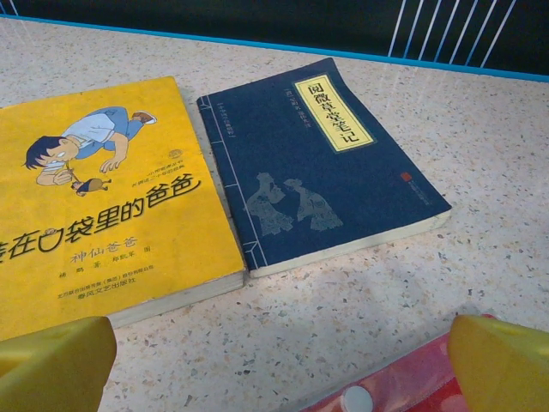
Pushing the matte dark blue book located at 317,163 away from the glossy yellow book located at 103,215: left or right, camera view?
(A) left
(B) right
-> (B) right
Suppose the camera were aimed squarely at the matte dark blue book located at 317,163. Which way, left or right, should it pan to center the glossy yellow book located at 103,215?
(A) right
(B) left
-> (B) left
